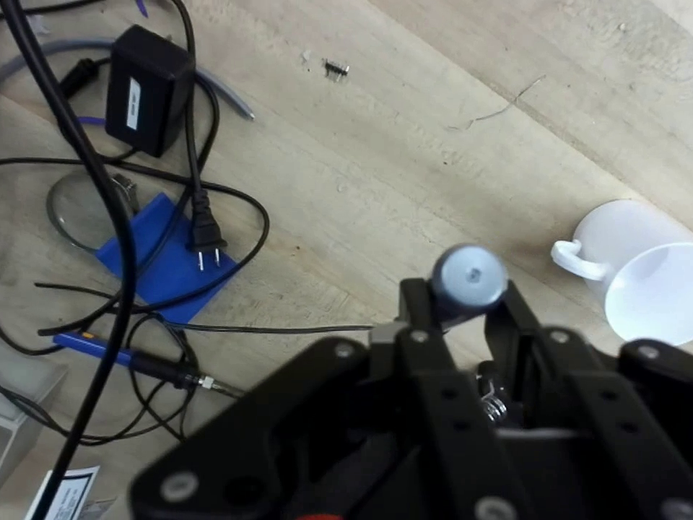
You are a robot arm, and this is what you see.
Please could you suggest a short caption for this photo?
Robot gripper above a cluttered workbench
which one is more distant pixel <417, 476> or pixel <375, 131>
pixel <375, 131>
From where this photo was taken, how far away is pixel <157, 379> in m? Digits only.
0.468
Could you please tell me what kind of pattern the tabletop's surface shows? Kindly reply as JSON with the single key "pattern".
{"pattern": "wood grain"}
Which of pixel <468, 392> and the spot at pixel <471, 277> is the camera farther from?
spot at pixel <471, 277>
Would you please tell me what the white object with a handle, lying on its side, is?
It is a white mug.
